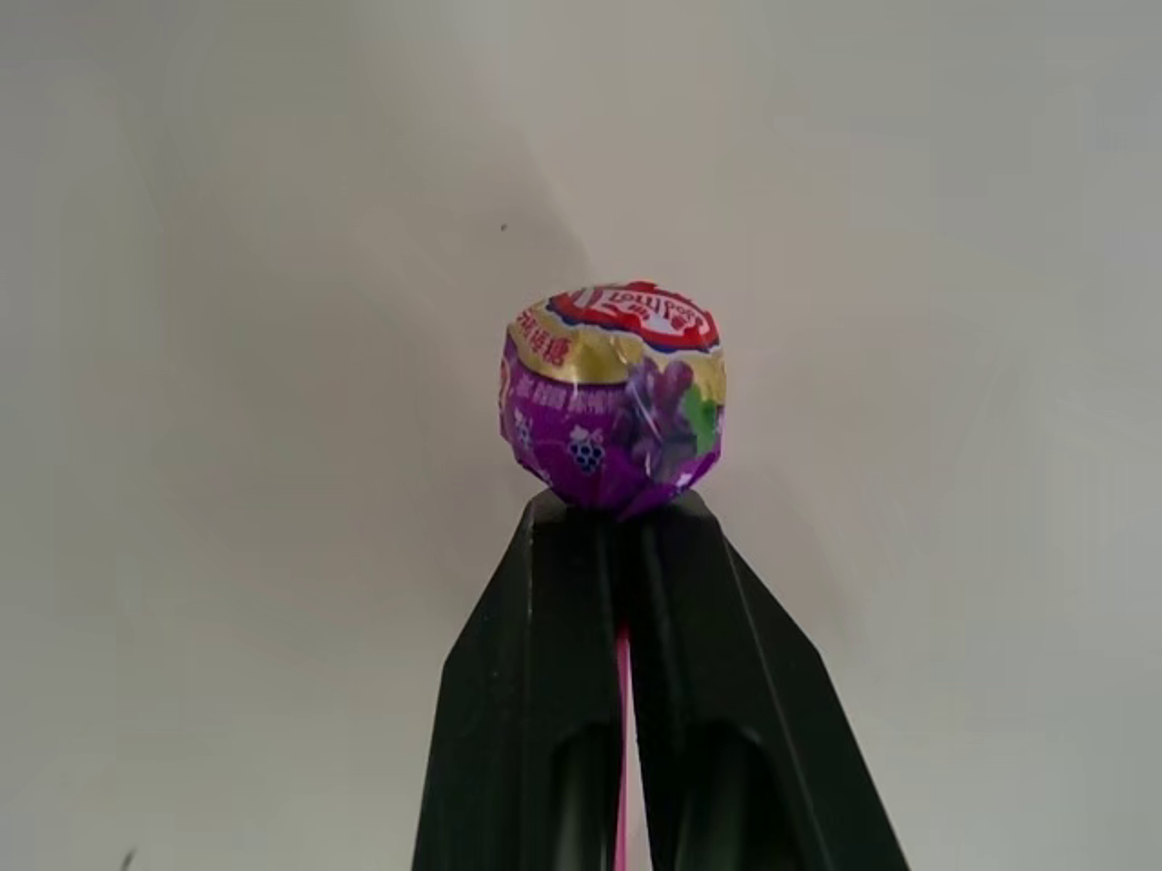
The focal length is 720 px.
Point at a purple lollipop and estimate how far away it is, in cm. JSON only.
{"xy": [614, 403], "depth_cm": 7.6}
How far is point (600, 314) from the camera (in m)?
0.081
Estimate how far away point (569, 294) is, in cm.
8.6
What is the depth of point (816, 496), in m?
0.117
